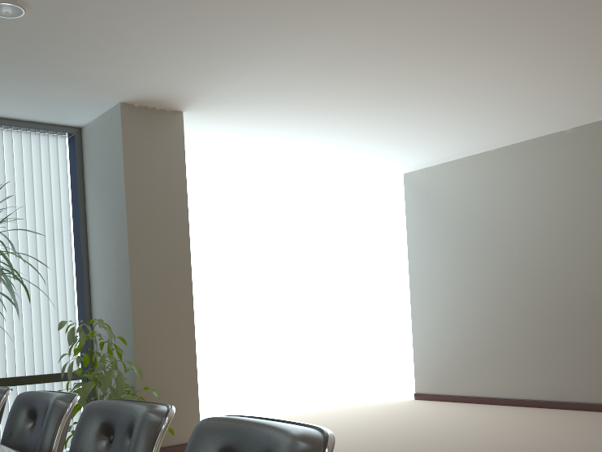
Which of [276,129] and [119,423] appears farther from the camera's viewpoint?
[276,129]

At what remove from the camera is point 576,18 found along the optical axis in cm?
509

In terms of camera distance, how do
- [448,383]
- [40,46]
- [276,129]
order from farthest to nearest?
1. [448,383]
2. [276,129]
3. [40,46]

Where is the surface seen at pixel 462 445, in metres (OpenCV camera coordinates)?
(1.38, 1.85, 5.95)

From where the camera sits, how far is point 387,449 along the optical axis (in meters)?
5.89

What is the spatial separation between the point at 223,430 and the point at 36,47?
3.82 meters

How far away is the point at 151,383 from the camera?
5.92 metres

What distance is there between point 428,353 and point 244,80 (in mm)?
4968

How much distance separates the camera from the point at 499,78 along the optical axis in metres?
6.21

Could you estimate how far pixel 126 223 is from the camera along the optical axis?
602 cm

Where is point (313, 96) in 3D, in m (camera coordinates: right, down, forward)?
(0.11, -1.09, 6.35)

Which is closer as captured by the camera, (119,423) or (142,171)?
(119,423)

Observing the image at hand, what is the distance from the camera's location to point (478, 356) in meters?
8.73

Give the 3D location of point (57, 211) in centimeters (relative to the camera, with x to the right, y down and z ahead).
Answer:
(-225, -13, 663)

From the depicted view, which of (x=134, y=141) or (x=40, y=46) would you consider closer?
(x=40, y=46)

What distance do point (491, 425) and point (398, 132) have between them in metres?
3.14

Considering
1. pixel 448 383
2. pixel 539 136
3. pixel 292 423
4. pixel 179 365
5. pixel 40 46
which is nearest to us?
pixel 292 423

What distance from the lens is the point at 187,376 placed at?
6145 millimetres

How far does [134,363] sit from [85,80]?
2.19m

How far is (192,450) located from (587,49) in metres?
4.87

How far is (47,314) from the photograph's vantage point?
6403mm

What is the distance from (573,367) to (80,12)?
6.10 m

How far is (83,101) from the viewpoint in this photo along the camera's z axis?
19.9 ft
